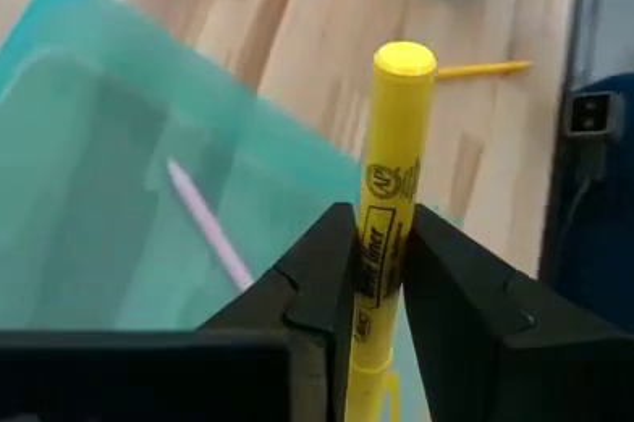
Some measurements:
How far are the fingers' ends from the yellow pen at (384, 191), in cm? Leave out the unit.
2.3
